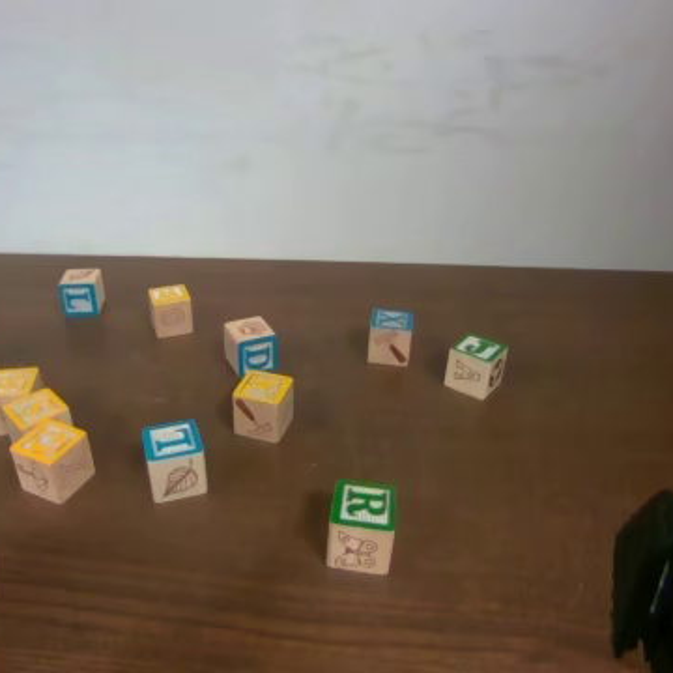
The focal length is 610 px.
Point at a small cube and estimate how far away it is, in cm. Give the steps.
Location: (475, 365)
Opposite edges: (449, 358), (502, 376)
Apparent span = sqrt((502 - 449)**2 + (376 - 358)**2) = 56 px
Physical span ~ 3.9 cm
Distance = focal length * physical span / apparent span = 610 * 3.9 / 56 = 42.5 cm
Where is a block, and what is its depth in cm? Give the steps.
Location: (363, 515)
Opposite edges: (356, 571), (368, 482)
Apparent span = sqrt((368 - 356)**2 + (571 - 482)**2) = 90 px
Physical span ~ 4.2 cm
Distance = focal length * physical span / apparent span = 610 * 4.2 / 90 = 28.5 cm
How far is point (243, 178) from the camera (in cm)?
58.9
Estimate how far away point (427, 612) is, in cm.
27.4
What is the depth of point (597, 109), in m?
0.528
